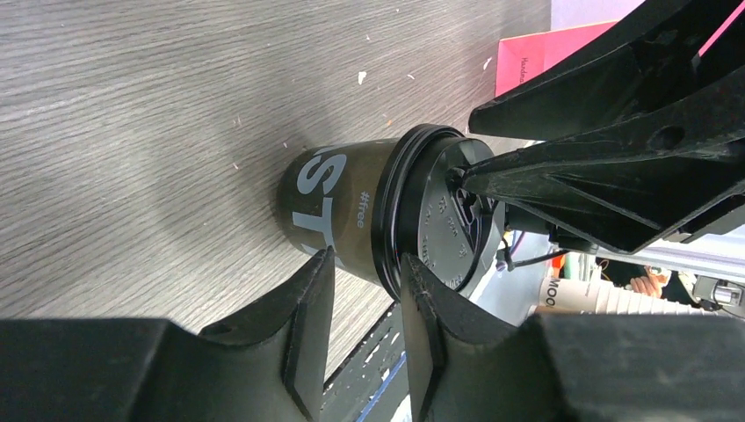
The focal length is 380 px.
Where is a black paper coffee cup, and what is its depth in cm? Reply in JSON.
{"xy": [371, 201], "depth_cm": 16.5}
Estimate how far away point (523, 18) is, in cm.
51.3
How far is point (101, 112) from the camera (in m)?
0.145
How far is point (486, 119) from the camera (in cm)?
19.1
